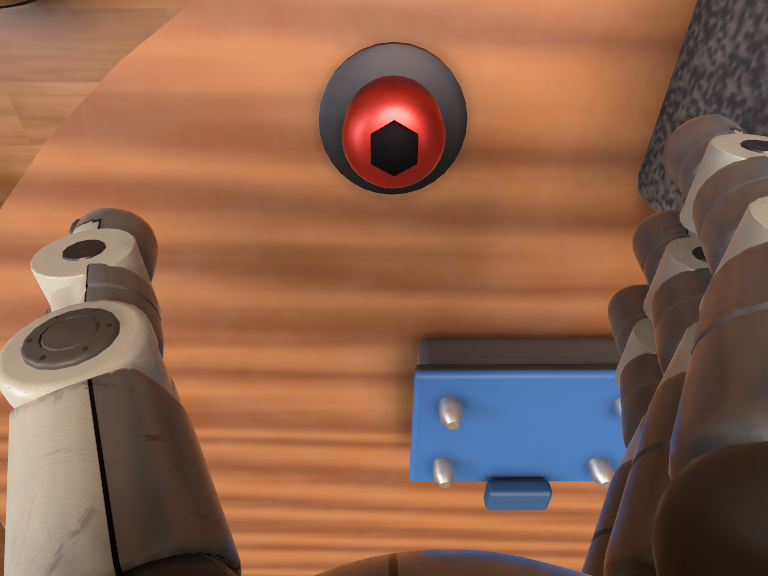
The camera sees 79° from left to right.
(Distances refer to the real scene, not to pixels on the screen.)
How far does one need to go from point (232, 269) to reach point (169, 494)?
0.845 ft

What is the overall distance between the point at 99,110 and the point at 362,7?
15.1 centimetres

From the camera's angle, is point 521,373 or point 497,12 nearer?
point 497,12

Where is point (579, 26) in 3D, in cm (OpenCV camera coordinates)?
(9.6, -12.9, 23.1)

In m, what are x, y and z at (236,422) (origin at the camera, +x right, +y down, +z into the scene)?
(-0.129, 0.118, 0.412)

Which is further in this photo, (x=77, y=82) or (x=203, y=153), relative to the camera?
(x=77, y=82)

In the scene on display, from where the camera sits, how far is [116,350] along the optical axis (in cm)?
9.4

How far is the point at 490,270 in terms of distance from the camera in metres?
0.317

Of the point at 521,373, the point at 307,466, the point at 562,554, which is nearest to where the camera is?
the point at 521,373

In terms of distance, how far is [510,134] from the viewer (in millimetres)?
263

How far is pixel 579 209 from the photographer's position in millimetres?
290

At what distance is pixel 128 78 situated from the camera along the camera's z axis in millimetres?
245

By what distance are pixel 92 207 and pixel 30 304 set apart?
0.105 m

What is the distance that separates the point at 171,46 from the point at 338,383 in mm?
257

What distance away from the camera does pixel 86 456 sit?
7.4 cm

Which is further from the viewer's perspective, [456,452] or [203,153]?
[456,452]

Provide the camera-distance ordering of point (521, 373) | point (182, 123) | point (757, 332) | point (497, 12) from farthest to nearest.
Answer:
point (521, 373)
point (182, 123)
point (497, 12)
point (757, 332)

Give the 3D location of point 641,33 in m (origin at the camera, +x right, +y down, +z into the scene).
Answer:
(0.128, -0.126, 0.233)

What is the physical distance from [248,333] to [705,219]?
30.5cm

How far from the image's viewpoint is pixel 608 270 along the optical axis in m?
0.317

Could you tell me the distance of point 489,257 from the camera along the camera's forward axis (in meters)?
0.311

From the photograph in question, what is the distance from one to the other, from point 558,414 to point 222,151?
0.912 ft

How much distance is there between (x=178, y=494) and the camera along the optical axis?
2.87 inches
